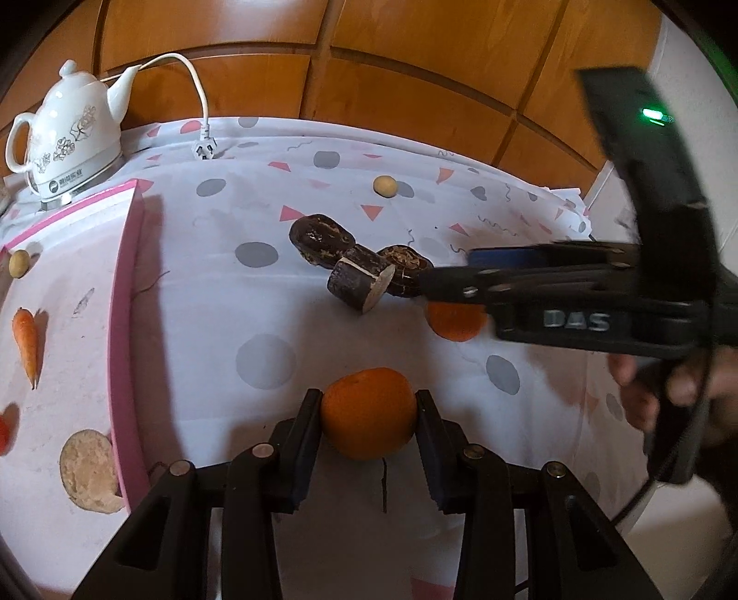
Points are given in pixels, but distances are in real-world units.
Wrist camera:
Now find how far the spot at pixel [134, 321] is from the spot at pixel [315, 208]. approximately 17.9 cm
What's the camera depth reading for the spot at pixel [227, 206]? approximately 20.8 cm
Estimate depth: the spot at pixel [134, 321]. approximately 12.3 cm
